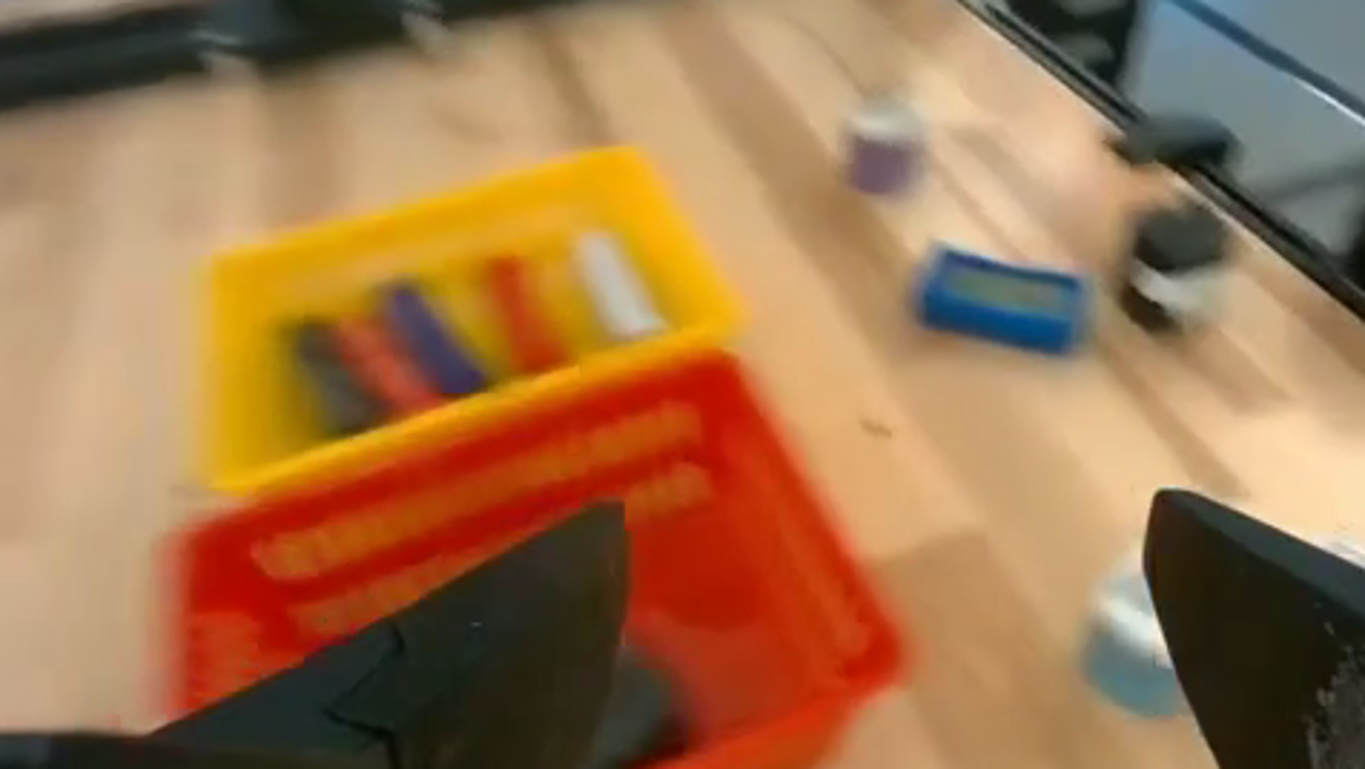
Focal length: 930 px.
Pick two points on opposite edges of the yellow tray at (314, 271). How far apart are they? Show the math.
True span: about 15.3 cm
Opposite edges: (204, 384), (697, 243)
Apparent span = sqrt((697 - 204)^2 + (384 - 243)^2) = 513 px
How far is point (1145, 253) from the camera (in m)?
0.345
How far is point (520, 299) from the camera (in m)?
0.343
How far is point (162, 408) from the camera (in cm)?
34.1
